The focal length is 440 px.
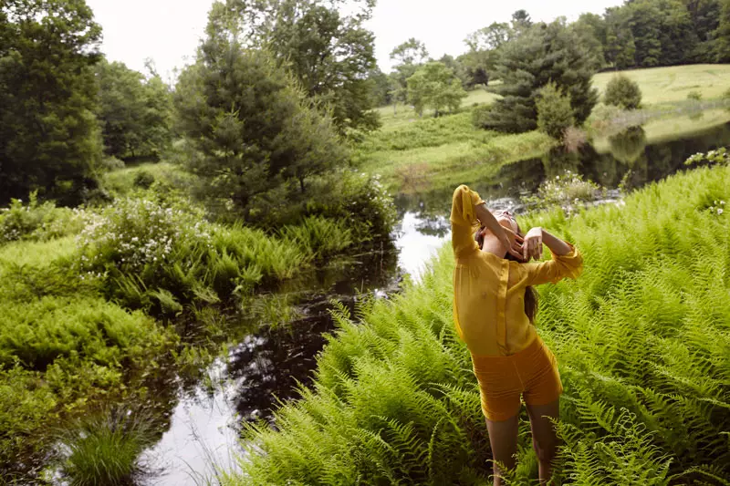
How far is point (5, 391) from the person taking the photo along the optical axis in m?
6.29

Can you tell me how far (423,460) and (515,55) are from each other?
173 ft

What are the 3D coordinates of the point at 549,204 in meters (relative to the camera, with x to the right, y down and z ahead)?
(6.05, -1.25, 14.48)

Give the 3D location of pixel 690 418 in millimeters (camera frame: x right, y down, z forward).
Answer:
(2282, 1235, 3105)

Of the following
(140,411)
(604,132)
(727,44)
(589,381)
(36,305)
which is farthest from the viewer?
(727,44)

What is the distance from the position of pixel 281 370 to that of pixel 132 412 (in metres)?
2.25

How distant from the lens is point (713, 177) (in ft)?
28.6

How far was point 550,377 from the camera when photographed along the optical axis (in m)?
2.74

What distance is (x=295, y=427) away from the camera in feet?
15.0

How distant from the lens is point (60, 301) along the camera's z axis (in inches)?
350

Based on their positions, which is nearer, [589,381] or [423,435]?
[589,381]

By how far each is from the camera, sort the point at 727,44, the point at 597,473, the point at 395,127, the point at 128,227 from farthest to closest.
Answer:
the point at 727,44 > the point at 395,127 > the point at 128,227 > the point at 597,473

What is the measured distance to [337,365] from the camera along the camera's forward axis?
5.62 m

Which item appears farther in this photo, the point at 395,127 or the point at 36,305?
the point at 395,127

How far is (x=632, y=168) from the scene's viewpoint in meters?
21.5

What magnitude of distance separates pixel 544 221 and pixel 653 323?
5316mm

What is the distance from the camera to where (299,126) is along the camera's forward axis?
14141 millimetres

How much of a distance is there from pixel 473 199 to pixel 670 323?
2.69m

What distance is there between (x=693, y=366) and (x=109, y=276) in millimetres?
11415

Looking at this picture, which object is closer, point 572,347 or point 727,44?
point 572,347

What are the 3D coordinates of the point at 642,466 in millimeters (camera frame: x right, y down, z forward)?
(1662, 1338, 2648)

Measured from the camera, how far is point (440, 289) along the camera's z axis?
6.16m

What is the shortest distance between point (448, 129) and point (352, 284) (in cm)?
4148
